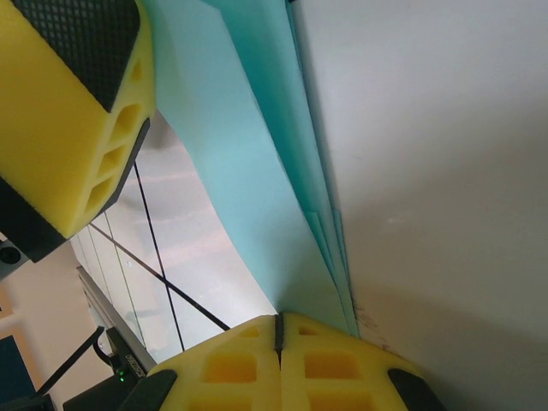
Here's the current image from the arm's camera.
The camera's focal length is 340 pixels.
Prompt: How much further from the lens than the point at [344, 203] is the point at [274, 253]? I need it in centimeters. Tell me briefly.
Response: Approximately 2.1cm.

Prompt: How much further from the lens than the turquoise paper at [257, 171] is the point at [16, 344]? I need it in centimeters. Tell me briefly.
Response: Approximately 43.7cm.

Prompt: How much distance separates the camera from the point at [300, 109]? I need it in centimeters. Tell me briefly.
Response: Close to 6.6cm.

Prompt: How long would a straight line from the point at [118, 66] to the turquoise paper at [257, 171] be? I need it in centimeters. Tell me briefly.
Response: 3.6cm

Prompt: What distance separates the point at [339, 205] from the point at [16, 344]? I need it in centimeters. Tell me briefly.
Response: roughly 64.4cm

Prompt: What's the spatial distance between the point at [274, 253] and the point at [344, 203]? I need it in centimeters. Tell me briefly.
Response: Approximately 2.8cm.

Prompt: Can you tell how far the point at [339, 205] is from the camera? I need it in centimeters. Tell me briefly.
Response: Roughly 6.9cm from the viewpoint.

Prompt: Less than 10cm between the lens and the point at [211, 44]? True or false?
Response: True.

